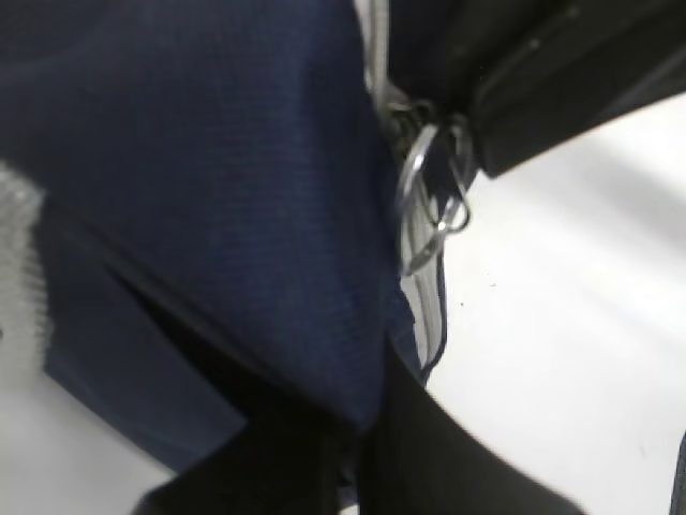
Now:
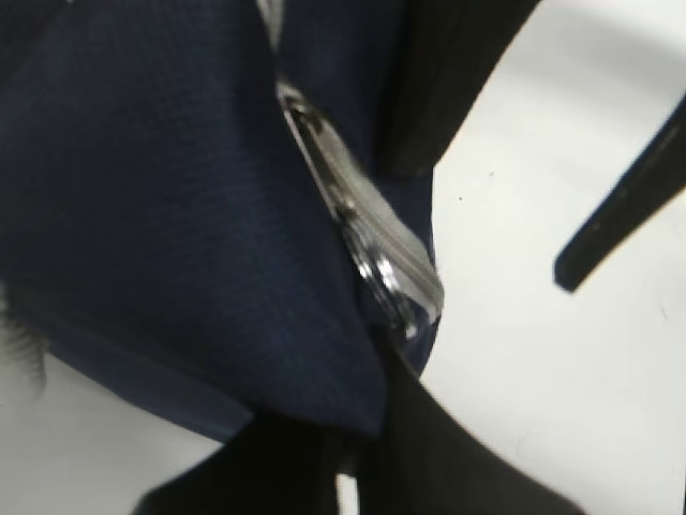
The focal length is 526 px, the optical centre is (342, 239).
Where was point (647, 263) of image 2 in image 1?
[633, 394]
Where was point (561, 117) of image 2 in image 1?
[564, 242]
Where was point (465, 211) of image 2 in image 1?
[468, 316]
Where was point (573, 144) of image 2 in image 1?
[573, 269]
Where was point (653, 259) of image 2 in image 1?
[638, 391]
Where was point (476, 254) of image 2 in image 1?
[474, 360]
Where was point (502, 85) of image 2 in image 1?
[513, 204]
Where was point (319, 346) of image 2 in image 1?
moved
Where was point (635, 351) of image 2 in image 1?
[614, 480]
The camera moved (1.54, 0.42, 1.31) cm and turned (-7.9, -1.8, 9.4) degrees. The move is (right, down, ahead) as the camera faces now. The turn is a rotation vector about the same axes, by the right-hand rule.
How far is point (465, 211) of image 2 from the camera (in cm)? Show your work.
Match in image 1: (468, 316)
Lens distortion: small
With the camera's turn undone = (468, 316) rotated by (7.9, 1.8, -9.4) degrees = (489, 221)
Shift in x = 489 - 465 = 24 px
Pixels from centre = 489 - 342 = 147 px
Depth = (focal length * move right - pixels from centre * move ahead) / shift = (526 * 1.54 - 147 * 1.31) / 24 = (810.04 - 192.57) / 24 = 617.47 / 24 = 25.7 cm
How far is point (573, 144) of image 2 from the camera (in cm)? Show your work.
Match in image 1: (573, 269)
Lens distortion: small
With the camera's turn undone = (573, 269) rotated by (7.9, 1.8, -9.4) degrees = (590, 156)
Shift in x = 590 - 573 = 17 px
Pixels from centre = 590 - 342 = 248 px
Depth = (focal length * move right - pixels from centre * move ahead) / shift = (526 * 1.54 - 248 * 1.31) / 17 = (810.04 - 324.88) / 17 = 485.16 / 17 = 28.5 cm
